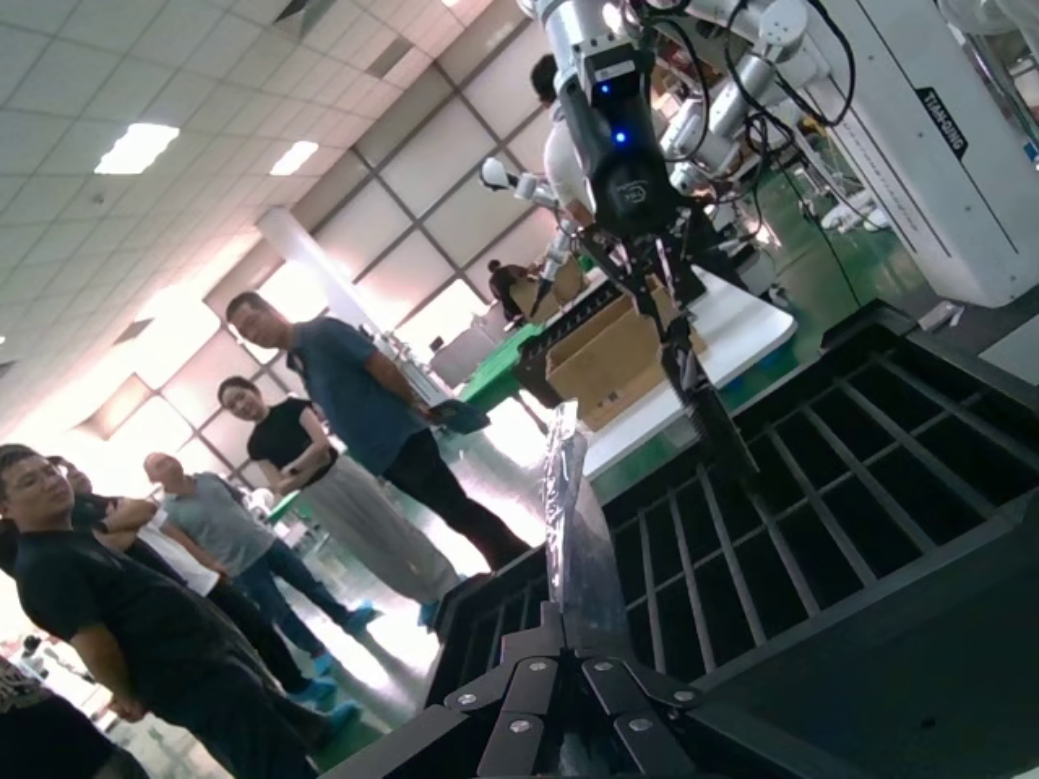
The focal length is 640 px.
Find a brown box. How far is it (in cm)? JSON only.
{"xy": [604, 365], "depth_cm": 130.5}
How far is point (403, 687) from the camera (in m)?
2.668
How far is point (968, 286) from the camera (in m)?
1.492
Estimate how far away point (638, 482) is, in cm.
67.8
